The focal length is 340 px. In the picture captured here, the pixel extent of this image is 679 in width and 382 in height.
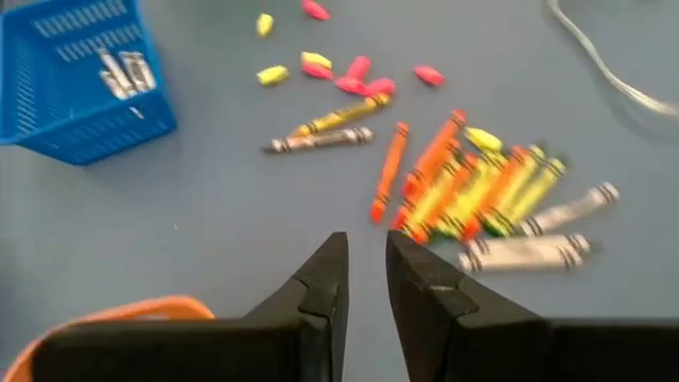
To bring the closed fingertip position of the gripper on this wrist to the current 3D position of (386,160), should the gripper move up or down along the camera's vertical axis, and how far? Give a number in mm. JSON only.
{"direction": "up", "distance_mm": 41}

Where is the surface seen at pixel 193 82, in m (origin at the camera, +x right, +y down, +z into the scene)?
(-0.138, -0.101, 0.325)

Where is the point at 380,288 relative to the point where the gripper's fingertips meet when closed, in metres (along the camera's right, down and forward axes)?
(0.016, 0.047, 0.121)

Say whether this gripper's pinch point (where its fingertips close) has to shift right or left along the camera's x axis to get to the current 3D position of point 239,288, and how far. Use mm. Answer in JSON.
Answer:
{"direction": "left", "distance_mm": 79}

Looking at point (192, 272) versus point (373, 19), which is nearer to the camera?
point (192, 272)

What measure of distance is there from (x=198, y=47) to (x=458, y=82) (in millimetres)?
255

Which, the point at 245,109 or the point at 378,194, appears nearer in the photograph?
the point at 378,194

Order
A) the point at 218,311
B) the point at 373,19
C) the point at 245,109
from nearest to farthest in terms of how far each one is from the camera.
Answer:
the point at 218,311, the point at 245,109, the point at 373,19

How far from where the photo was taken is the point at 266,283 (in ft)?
0.773

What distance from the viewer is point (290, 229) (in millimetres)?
252

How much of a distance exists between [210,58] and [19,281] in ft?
0.782

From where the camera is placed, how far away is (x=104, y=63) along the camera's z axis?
1.105 ft

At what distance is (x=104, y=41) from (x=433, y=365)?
402mm

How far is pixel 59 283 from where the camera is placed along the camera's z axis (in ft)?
0.803

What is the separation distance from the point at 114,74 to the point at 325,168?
0.224 meters

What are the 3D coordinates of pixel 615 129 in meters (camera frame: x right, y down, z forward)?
(0.222, -0.048, 0.275)

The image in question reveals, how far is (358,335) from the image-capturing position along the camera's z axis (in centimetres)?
21.8

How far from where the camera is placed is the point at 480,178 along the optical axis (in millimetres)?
255

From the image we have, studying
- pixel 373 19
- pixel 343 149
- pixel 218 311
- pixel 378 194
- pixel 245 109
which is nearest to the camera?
pixel 218 311

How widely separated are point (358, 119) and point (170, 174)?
0.528 ft

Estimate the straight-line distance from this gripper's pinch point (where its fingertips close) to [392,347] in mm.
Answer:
133

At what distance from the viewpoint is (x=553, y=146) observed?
0.888 ft

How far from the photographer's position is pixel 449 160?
26.4cm

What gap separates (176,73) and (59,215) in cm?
15.9

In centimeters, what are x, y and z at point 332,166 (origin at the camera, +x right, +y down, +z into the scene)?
(-0.6, -1.8, 27.4)

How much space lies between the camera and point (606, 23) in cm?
32.8

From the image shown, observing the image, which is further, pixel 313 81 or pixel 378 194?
pixel 313 81
